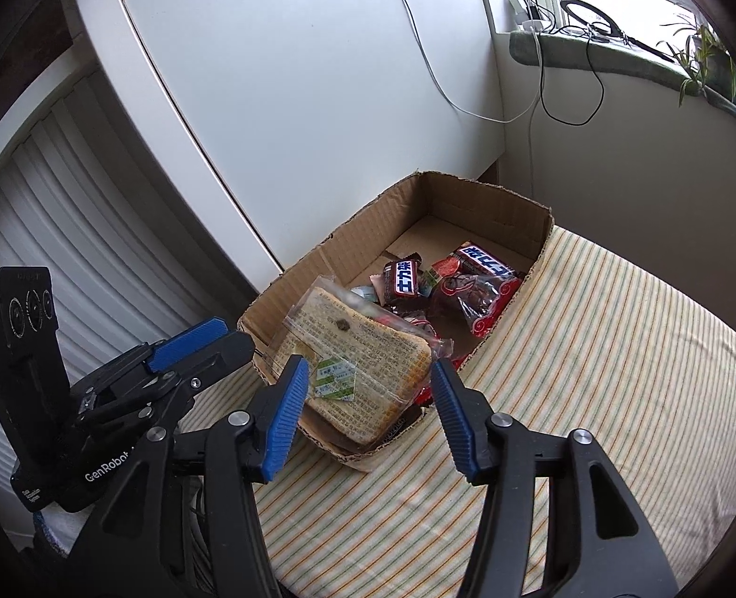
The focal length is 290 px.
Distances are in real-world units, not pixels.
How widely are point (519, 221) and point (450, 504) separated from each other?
0.825ft

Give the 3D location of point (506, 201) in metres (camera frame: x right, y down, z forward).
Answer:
(0.133, -0.093, 0.244)

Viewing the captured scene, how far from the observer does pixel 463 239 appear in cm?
30.0

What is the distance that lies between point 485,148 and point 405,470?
62.6cm

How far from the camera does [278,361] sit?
21.7 centimetres

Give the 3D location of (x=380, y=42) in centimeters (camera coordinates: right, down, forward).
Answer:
(1.6, -33.2, 26.7)

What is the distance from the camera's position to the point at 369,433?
16.7 centimetres

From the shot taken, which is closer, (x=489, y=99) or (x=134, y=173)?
(x=134, y=173)

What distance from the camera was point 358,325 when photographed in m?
0.198

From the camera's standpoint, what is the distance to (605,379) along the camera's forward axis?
171mm

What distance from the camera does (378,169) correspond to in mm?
376

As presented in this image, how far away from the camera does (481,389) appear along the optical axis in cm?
20.7

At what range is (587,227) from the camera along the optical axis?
1.822 feet

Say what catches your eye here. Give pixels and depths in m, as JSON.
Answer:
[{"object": "red snack bag", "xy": [479, 294], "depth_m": 0.208}, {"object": "open cardboard box", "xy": [488, 190], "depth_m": 0.254}, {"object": "white cabinet", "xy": [295, 110], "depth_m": 0.255}, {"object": "striped cloth", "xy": [578, 392], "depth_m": 0.176}]

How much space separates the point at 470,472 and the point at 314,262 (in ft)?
0.781

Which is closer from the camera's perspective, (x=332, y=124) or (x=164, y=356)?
(x=164, y=356)

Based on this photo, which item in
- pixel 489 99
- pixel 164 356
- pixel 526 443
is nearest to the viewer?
pixel 526 443

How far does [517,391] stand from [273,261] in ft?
0.931
